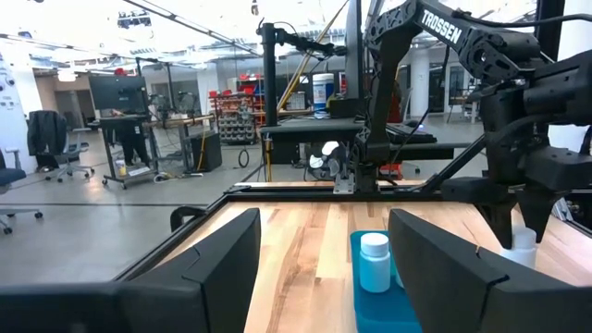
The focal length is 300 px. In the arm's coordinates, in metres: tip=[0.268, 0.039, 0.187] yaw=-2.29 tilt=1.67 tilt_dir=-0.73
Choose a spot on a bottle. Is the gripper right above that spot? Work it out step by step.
Bottle: at (375, 254)
Spot straight below the gripper: below the image
Gap right in the image ≈ 0.076 m
Gap up in the image ≈ 0.234 m
Image right, in the arm's axes = (cos(yaw), sin(yaw)) = (cos(-2.29), sin(-2.29)) = (-0.659, -0.752)
Image up, in the arm's axes = (-sin(yaw), cos(yaw)) = (0.752, -0.659)
Move = gap right · image right + gap up · image up = 0.076 · (-0.659, -0.752) + 0.234 · (0.752, -0.659) = (0.126, -0.211) m
Target = tip + move = (0.268, 0.039) + (0.126, -0.211) = (0.394, -0.172) m
Length of the move = √(0.126² + (-0.211)²) = 0.246 m
Lined up (within 0.02 m)? 0.246 ≥ 0.02, so no
